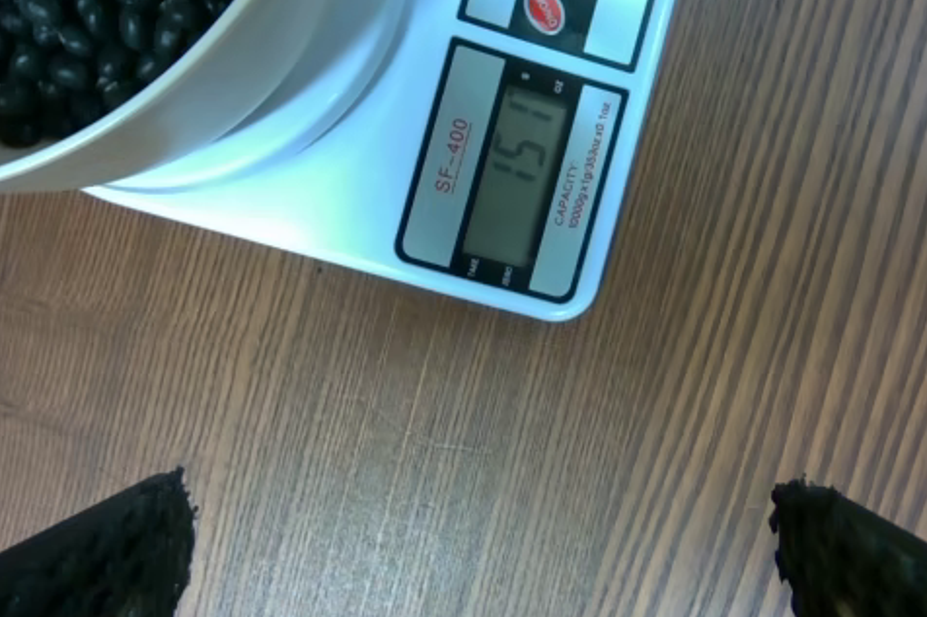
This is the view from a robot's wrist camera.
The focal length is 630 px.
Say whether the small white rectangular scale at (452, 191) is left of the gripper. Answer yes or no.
Yes

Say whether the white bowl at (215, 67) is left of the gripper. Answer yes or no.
Yes

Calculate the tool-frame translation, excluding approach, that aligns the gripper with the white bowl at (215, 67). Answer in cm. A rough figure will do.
It's 5 cm to the left and 6 cm up.

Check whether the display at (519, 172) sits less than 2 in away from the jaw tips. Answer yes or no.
No

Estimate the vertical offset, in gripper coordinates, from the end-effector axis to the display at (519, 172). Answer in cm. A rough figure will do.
The up/down offset of the display at (519, 172) from the tool axis, in the gripper frame, is 2 cm up.

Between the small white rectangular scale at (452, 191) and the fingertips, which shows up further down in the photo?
In the photo, the fingertips appear further down.

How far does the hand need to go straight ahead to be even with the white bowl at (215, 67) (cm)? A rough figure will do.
5 cm from the fingertips.

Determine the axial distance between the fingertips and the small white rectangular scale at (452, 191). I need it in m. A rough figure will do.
That'd be 0.11 m.

